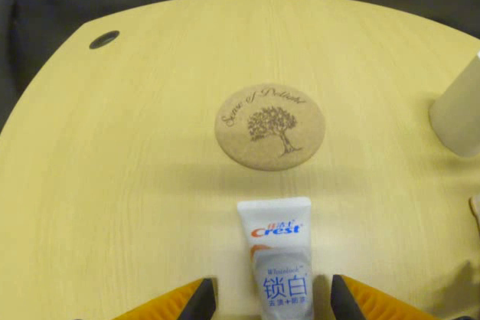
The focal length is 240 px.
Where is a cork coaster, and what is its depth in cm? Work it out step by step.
Pixel: (269, 118)
Edges: (214, 127), (324, 127)
Size in the image = 324 - 214 = 110 px
True size ≈ 9.9 cm
Distance = focal length · true size / size in the image = 240 · 9.9 / 110 = 21.6 cm
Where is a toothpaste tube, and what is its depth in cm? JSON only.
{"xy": [275, 219], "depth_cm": 16.5}
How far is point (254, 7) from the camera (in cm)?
31.9
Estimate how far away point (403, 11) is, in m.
0.387
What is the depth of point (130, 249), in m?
0.157
